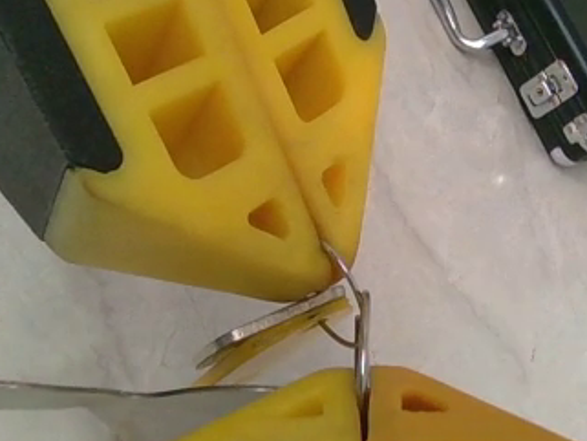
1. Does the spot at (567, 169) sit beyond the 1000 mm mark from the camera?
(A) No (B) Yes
A
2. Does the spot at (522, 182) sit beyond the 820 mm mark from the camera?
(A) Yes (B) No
B
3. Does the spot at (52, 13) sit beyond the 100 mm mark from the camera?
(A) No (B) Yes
A
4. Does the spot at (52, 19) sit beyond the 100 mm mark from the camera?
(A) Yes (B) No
B
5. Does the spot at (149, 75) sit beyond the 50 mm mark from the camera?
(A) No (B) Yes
B
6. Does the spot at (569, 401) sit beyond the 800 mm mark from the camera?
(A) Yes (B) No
B
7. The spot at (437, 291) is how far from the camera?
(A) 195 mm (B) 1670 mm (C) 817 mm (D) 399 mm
D
